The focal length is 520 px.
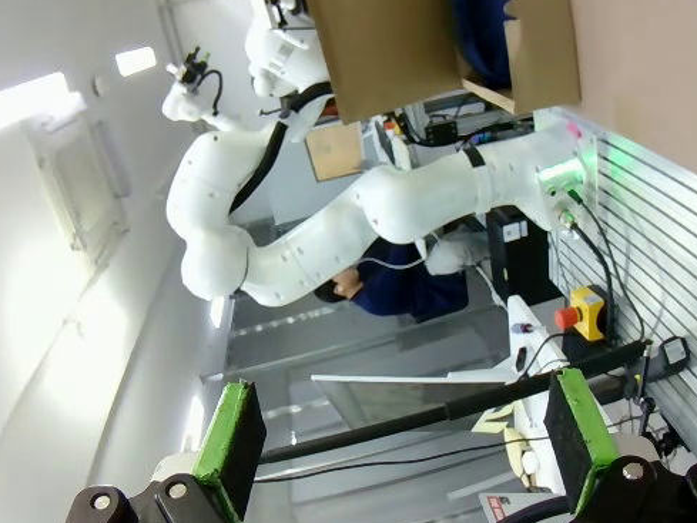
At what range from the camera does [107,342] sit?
2.58 m

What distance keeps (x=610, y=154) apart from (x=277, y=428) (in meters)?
3.33

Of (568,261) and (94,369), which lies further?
(94,369)

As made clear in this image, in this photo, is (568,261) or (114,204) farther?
(114,204)

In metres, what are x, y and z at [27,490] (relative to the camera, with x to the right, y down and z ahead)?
(-1.260, 0.892, 1.615)

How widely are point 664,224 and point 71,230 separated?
260.3 centimetres

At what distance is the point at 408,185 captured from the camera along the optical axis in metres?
0.82

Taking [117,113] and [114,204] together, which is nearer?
[114,204]

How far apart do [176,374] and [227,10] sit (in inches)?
153.80

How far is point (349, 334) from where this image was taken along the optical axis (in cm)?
436.1

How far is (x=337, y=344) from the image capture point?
427.4 cm

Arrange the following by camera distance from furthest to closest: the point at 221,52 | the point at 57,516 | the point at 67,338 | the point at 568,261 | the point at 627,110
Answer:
1. the point at 221,52
2. the point at 67,338
3. the point at 57,516
4. the point at 568,261
5. the point at 627,110

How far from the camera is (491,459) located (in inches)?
116.22

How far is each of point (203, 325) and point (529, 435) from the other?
336.8 centimetres

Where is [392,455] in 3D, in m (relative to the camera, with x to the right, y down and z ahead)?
(0.275, 1.242, 3.160)

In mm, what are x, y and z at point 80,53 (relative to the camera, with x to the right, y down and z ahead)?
(-1776, -1355, 2911)

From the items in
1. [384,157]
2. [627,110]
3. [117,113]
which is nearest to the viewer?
[627,110]

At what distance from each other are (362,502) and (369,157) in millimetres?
2169

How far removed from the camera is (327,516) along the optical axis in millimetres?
2866

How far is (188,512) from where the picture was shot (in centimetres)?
9.4

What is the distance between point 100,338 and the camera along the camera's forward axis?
2.52 metres

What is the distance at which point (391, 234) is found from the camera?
845 mm

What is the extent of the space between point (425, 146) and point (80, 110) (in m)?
2.06
